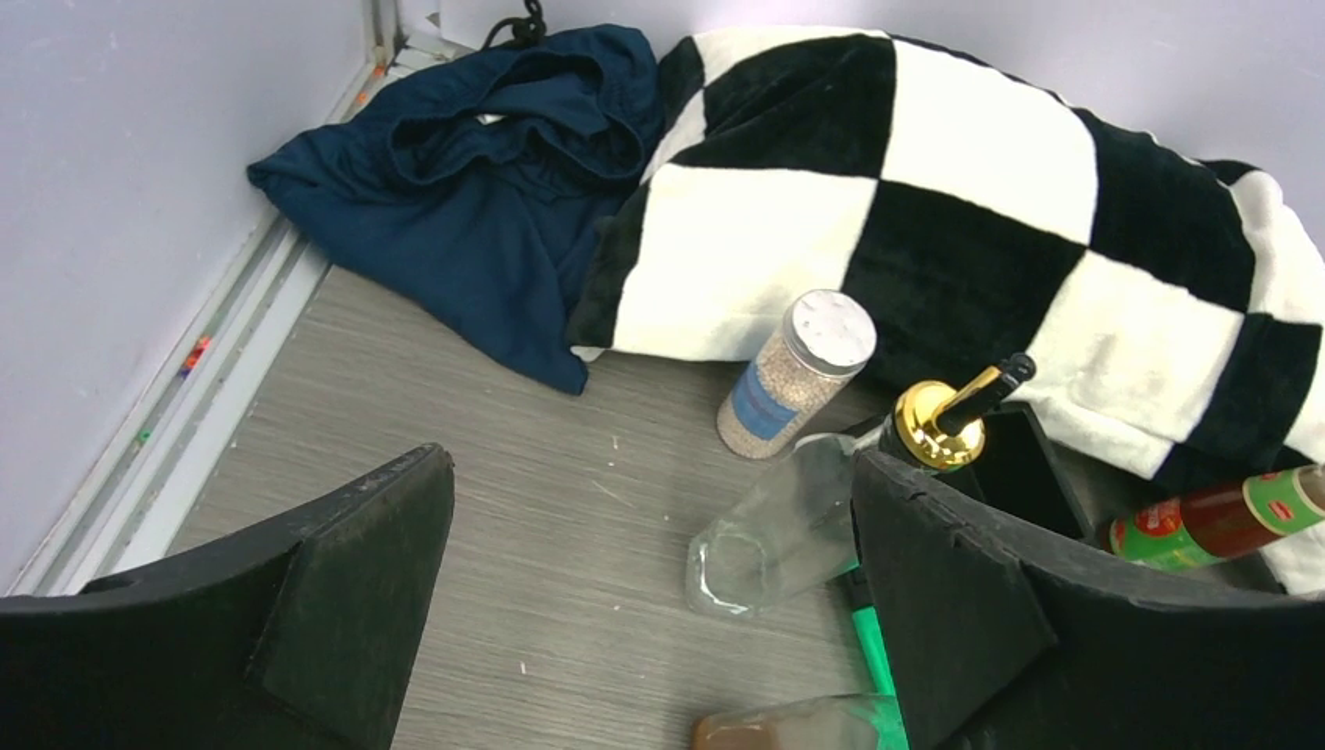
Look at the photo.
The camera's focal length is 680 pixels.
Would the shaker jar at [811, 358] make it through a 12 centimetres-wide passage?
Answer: Yes.
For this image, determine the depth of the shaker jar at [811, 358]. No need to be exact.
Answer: ~41 centimetres.
